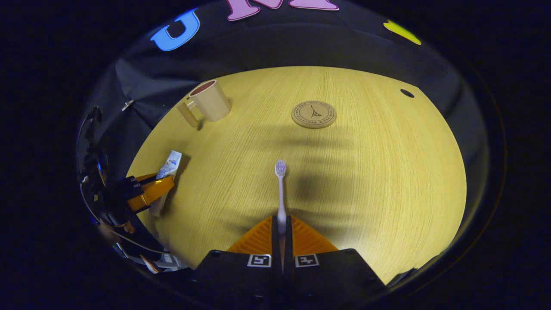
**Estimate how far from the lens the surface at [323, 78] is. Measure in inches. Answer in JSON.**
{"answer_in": 13.6}

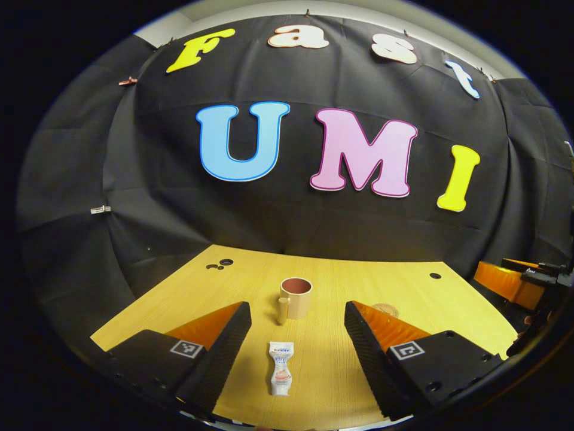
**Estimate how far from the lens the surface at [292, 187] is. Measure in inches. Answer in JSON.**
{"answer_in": 25.1}

